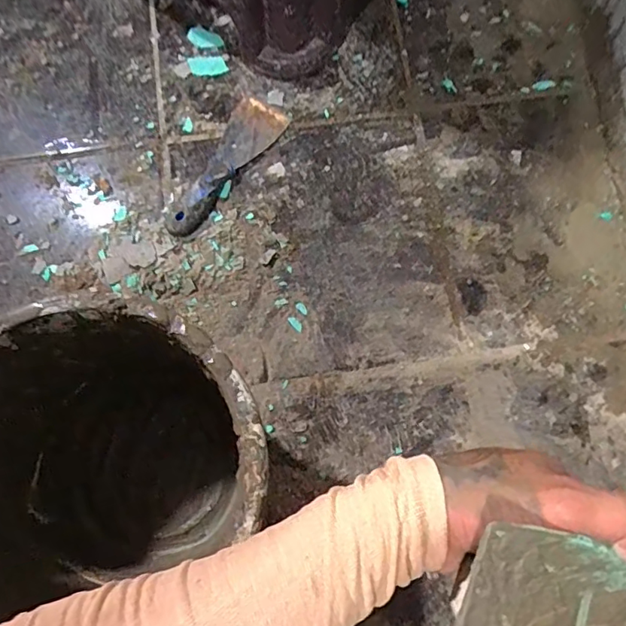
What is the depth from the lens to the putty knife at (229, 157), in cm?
61.3
